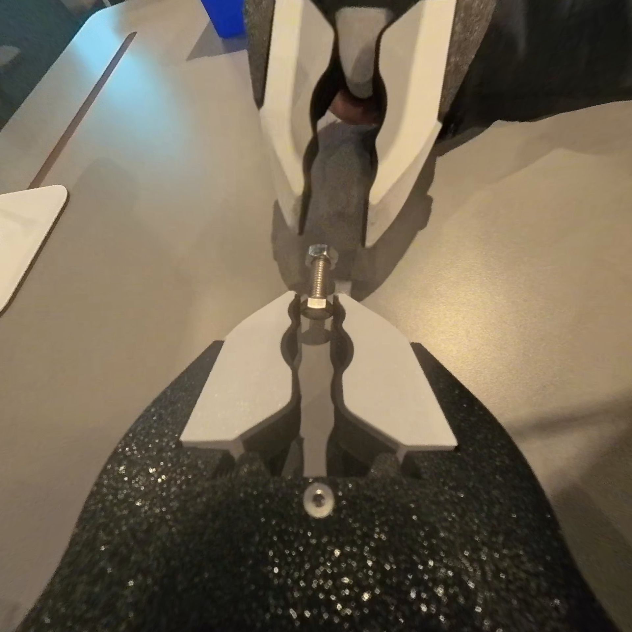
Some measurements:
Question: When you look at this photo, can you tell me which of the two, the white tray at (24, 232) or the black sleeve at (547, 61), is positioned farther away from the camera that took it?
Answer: white tray

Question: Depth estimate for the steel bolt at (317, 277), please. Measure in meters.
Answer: 0.142

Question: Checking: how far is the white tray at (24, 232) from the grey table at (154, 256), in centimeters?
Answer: 17.6

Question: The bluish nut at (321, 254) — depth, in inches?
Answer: 5.7

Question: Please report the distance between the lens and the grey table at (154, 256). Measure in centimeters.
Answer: 21.9

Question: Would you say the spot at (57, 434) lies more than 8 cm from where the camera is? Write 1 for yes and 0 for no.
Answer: 1

